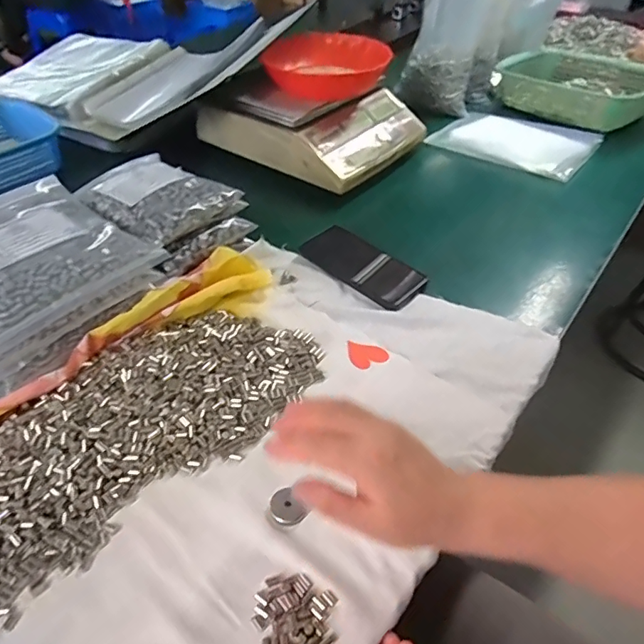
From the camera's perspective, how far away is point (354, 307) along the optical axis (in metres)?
0.584

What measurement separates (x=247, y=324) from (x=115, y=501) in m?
0.226

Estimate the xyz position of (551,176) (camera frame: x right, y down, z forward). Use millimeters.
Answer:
(377, -240, 806)

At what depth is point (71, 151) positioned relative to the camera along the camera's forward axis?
896 mm

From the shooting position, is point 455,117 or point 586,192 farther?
point 455,117

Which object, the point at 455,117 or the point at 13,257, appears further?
the point at 455,117

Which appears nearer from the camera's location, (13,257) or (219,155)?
(13,257)

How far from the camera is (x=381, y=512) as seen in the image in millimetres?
305

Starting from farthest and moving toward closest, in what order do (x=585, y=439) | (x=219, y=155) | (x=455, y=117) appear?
(x=585, y=439)
(x=455, y=117)
(x=219, y=155)

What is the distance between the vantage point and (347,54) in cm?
85.4

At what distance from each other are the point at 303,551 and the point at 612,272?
1.285 metres

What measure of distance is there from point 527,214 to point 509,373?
0.370 metres

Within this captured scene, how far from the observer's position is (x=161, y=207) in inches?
22.33

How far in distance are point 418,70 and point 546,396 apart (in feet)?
3.255

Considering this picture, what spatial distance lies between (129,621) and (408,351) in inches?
13.63

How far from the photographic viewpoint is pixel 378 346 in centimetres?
53.9

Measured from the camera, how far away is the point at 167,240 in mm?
552

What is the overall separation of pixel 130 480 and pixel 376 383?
0.246m

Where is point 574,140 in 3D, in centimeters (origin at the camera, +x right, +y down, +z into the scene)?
(45.6, -32.8, 88.6)

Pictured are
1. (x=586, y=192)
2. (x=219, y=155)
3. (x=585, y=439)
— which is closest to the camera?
(x=586, y=192)

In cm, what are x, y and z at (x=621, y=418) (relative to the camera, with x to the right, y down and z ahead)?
(89.4, 28.9, 146.4)

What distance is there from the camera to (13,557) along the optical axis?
0.373 metres

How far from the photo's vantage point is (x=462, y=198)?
80.4 centimetres
